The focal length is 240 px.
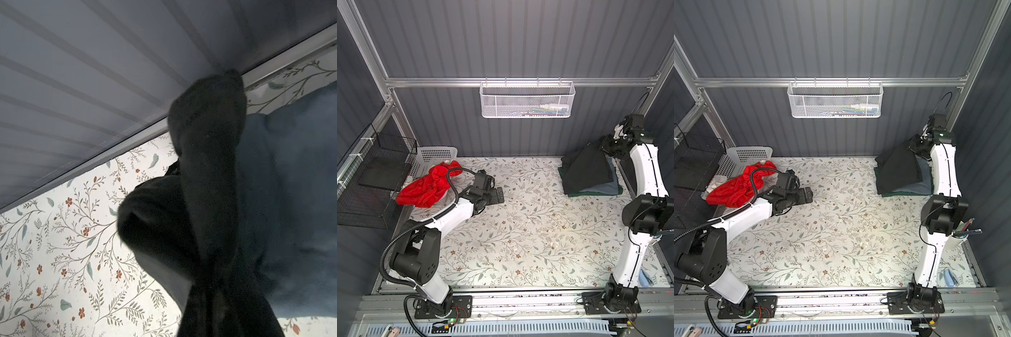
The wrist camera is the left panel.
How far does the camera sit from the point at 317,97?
0.228 meters

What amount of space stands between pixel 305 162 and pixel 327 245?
0.085 meters

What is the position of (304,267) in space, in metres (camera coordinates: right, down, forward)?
(0.149, 0.101, 0.245)

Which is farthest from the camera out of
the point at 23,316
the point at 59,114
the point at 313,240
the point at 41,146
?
the point at 23,316

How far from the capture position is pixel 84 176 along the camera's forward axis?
51.4cm

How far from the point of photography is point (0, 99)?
319 mm

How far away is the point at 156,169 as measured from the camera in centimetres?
41.6

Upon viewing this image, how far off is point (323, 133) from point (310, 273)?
0.143 m

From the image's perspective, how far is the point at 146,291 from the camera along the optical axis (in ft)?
1.322

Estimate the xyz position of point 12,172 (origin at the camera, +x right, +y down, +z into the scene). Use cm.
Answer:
(-29.0, 0.6, 52.1)

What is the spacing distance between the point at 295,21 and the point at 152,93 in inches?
8.55

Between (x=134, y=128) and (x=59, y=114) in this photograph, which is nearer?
(x=59, y=114)

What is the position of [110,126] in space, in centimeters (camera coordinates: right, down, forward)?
(-9.4, -6.8, 43.3)

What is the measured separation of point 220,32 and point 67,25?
16.1cm

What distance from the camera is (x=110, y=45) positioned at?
0.882 ft

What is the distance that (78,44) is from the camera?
0.263 m

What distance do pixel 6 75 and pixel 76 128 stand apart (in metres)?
0.135

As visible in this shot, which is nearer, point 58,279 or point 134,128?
point 134,128

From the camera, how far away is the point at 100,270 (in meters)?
0.463

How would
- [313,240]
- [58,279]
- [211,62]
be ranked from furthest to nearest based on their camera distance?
[58,279], [211,62], [313,240]

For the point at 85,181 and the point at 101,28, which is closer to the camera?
the point at 101,28

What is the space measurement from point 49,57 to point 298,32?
30.8 centimetres

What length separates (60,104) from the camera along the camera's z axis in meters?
0.350
